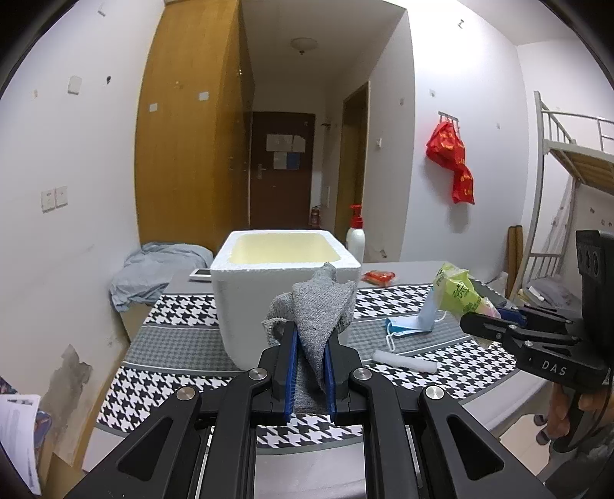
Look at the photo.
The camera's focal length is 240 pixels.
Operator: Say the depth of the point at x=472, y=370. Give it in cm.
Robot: 30.1 centimeters from the camera.
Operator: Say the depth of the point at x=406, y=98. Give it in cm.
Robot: 127.4 centimeters from the camera.
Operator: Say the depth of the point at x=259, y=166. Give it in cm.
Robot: 362.4 centimeters from the camera.
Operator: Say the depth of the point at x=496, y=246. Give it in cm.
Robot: 176.1 centimeters from the camera.
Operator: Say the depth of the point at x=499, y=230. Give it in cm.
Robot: 170.0 centimeters from the camera.
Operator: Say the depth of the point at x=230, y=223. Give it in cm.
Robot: 207.9 centimeters from the camera.
